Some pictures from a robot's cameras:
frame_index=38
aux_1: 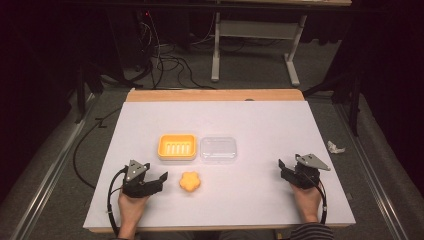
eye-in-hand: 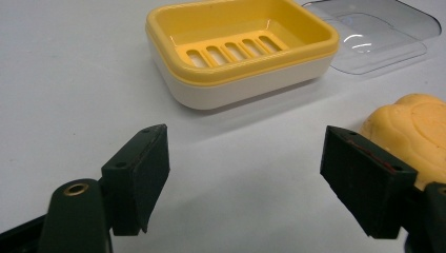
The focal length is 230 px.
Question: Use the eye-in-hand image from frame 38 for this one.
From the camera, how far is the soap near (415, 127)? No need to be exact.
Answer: roughly 12 cm

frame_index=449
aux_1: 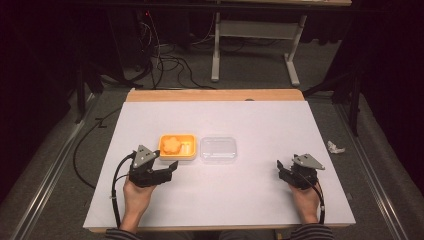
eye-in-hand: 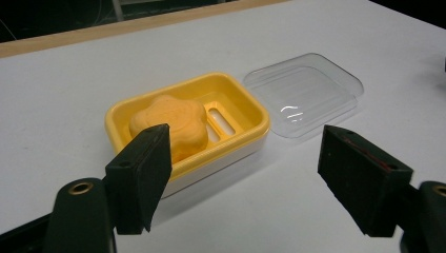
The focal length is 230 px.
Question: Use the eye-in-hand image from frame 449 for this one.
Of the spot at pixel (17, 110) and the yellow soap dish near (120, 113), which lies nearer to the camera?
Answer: the yellow soap dish near (120, 113)

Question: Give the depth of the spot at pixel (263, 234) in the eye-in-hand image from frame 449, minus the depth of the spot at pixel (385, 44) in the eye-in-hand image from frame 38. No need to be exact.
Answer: -7 cm

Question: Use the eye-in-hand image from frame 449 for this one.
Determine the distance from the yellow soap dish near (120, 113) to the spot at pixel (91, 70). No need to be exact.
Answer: roughly 13 cm

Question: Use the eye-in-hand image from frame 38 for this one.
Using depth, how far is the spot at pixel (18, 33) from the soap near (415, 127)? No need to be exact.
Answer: roughly 31 cm

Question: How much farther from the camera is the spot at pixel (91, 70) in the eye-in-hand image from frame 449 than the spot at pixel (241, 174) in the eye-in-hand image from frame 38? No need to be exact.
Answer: 16 cm

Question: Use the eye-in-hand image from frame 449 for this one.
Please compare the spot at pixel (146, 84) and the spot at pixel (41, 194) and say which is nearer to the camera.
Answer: the spot at pixel (41, 194)

